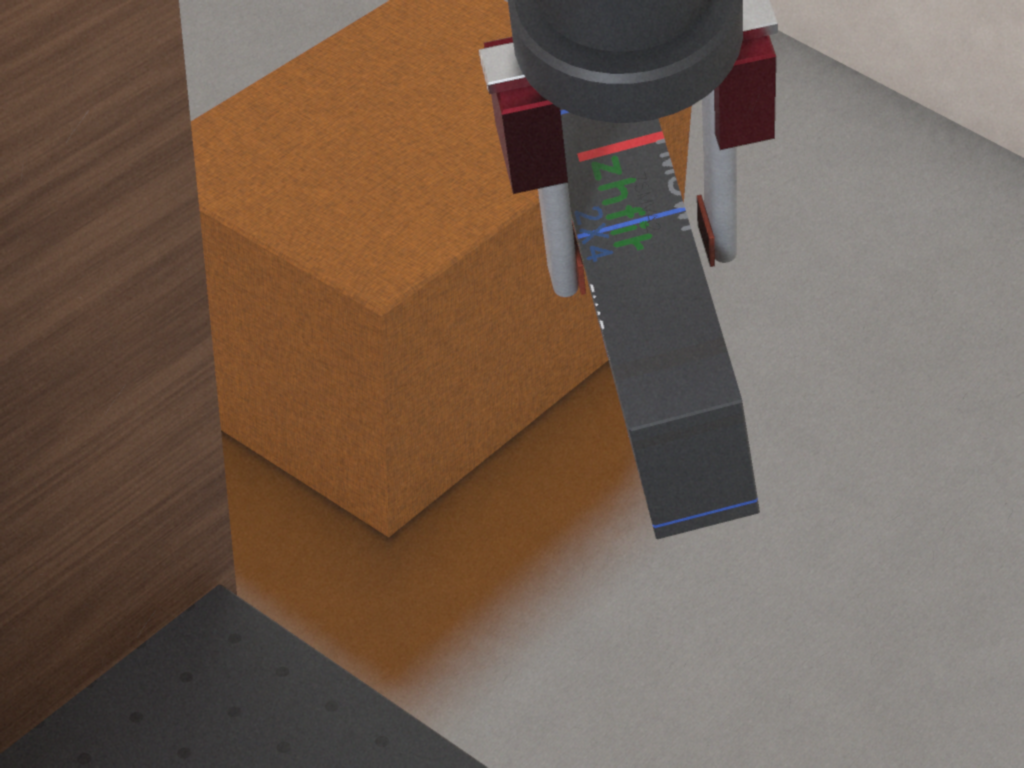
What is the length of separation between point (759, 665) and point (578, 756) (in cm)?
23.0

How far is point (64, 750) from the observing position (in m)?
1.134

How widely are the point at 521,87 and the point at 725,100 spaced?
7.0cm

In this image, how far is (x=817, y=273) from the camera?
9.544 feet

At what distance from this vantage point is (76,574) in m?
1.114

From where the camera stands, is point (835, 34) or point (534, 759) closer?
point (534, 759)

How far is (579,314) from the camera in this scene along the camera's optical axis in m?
2.665

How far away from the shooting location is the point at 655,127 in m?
0.863

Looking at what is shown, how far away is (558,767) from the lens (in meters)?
2.322

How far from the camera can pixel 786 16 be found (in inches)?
129.58

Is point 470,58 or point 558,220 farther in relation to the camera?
point 470,58

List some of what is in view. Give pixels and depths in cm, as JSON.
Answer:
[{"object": "box", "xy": [658, 326], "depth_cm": 81.8}]

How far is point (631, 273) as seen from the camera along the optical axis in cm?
83.2

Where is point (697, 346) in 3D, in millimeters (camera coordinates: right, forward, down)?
(66, 812, -13)

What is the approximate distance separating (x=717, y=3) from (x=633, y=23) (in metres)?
0.037

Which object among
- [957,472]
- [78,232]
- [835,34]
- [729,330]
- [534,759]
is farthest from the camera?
[835,34]

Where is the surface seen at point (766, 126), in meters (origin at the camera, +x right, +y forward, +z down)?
(0.087, 0.788, -0.088)

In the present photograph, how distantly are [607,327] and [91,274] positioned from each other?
0.299 metres
